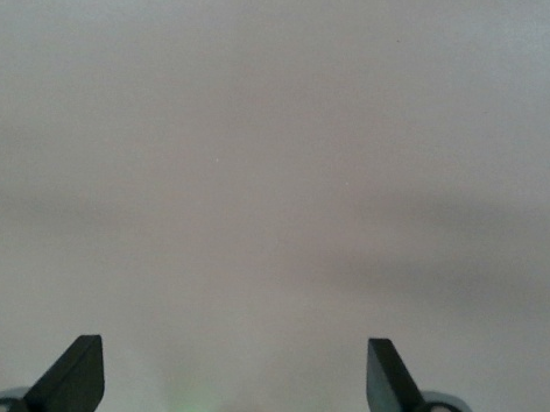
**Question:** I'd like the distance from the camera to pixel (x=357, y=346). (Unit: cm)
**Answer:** approx. 61.2cm

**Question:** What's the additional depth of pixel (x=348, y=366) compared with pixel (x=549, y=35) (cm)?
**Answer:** approx. 14.1cm

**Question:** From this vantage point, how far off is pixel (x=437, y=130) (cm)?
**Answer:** approx. 51.9cm

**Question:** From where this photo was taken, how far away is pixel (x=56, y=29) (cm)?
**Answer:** approx. 50.0cm

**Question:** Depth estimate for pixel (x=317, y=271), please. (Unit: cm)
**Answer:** approx. 58.1cm

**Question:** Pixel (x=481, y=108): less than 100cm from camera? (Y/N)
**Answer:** Y

